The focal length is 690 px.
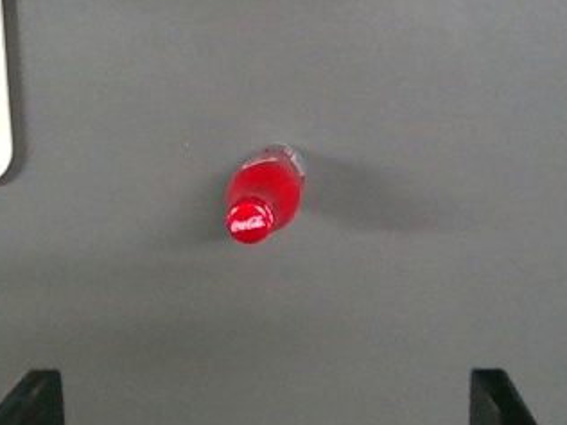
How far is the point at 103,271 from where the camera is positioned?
629 millimetres

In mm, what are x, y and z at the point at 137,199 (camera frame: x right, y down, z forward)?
(-128, -12, 612)

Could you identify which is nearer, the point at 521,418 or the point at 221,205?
the point at 521,418

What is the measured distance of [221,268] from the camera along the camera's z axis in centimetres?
62.0

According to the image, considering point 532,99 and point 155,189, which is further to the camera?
point 155,189

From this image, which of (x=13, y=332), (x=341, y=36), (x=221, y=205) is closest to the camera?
(x=341, y=36)

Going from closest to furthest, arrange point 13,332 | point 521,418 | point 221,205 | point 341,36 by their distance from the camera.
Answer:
point 521,418 → point 341,36 → point 221,205 → point 13,332

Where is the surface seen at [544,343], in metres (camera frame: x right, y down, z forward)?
(0.230, 0.115, 0.615)

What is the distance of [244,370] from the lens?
2.098 ft

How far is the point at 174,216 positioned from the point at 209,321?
10.0 centimetres

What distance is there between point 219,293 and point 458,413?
9.43 inches

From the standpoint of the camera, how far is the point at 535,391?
625mm

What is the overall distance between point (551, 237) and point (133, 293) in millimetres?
370

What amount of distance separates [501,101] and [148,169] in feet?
1.012

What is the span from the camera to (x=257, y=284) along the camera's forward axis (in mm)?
621

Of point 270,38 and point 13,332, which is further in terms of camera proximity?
point 13,332

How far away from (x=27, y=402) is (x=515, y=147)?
519 mm

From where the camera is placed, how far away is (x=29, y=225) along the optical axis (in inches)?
24.57

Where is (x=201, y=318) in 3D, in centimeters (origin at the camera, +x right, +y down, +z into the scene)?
(-7.2, 9.3, 63.2)

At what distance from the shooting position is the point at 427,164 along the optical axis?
0.588 metres

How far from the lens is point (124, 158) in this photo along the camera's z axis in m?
0.605

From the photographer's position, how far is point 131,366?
646 millimetres

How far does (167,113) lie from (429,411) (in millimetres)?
353
